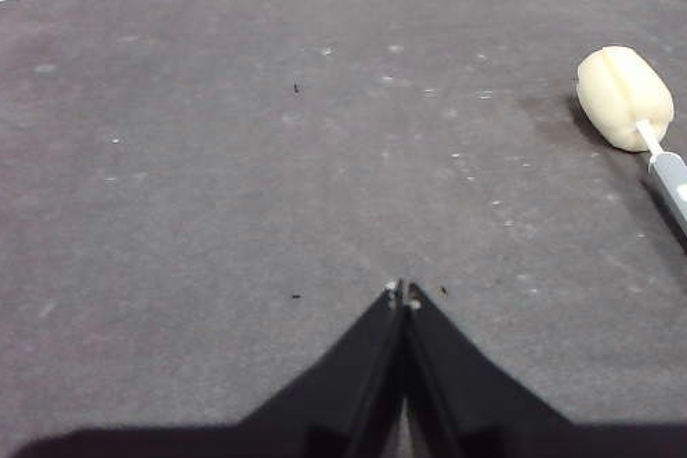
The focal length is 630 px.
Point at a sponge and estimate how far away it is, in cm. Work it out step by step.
Location: (621, 93)
Edge pixels: (589, 57), (659, 139)
Size in pixels = √((659 - 589)² + (139 - 57)²) = 108 px
Actual size ≈ 7.7 cm
Distance from the camera = focal length × actual size / size in pixels = 630 × 7.7 / 108 = 44.9 cm
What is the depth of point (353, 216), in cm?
36.1
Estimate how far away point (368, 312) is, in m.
0.115
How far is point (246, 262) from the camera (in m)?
0.324
